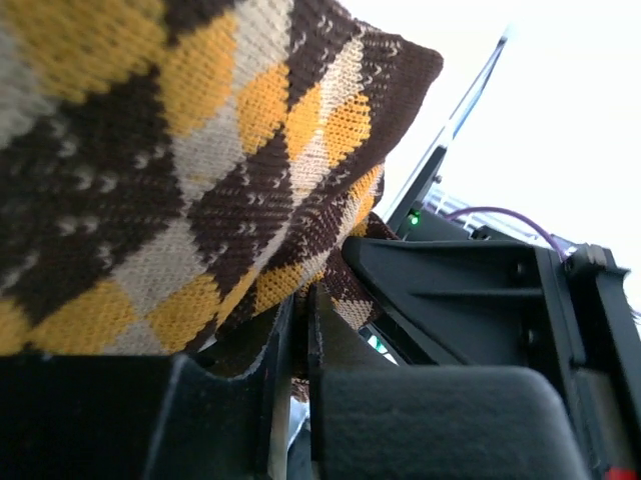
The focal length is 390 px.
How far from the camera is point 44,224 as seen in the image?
1.94 inches

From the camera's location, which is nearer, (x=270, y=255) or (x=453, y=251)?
(x=270, y=255)

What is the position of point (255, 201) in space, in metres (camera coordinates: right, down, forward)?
(-0.012, -0.008, 0.078)

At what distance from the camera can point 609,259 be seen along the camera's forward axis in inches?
5.53

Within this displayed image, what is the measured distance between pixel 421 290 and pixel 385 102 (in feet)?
0.271

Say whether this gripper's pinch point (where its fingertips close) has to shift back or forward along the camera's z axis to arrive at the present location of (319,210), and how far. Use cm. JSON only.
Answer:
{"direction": "back", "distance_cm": 4.6}

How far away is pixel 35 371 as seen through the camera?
3.3 cm

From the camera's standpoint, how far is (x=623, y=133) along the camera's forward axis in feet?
1.582

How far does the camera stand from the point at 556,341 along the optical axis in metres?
0.130

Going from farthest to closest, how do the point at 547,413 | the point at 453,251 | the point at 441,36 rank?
the point at 441,36 → the point at 453,251 → the point at 547,413

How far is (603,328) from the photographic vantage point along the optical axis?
13.2cm

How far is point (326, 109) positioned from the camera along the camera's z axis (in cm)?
8.2

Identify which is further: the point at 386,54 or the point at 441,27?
the point at 441,27

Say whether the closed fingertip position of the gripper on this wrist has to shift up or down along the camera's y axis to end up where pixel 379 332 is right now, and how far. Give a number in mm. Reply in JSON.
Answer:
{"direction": "down", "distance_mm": 22}

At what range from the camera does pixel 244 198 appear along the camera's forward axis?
75 mm

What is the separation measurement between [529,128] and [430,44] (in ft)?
1.462

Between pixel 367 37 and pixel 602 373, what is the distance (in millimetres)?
129

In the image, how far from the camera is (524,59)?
0.485 meters

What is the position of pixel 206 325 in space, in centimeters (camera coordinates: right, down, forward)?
(-2.4, 1.8, 8.5)

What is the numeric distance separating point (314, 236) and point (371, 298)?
0.064 metres

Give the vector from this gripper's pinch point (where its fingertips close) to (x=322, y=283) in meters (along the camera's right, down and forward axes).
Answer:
(0.007, -0.003, -0.009)

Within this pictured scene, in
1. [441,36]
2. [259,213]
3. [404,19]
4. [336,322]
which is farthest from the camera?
[441,36]

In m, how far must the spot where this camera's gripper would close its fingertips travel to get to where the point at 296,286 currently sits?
0.036

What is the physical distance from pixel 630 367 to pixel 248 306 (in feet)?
0.392

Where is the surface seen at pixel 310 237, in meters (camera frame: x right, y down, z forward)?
(-0.002, -0.001, 0.107)

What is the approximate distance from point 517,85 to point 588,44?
0.293 ft

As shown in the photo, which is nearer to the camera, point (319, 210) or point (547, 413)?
point (547, 413)
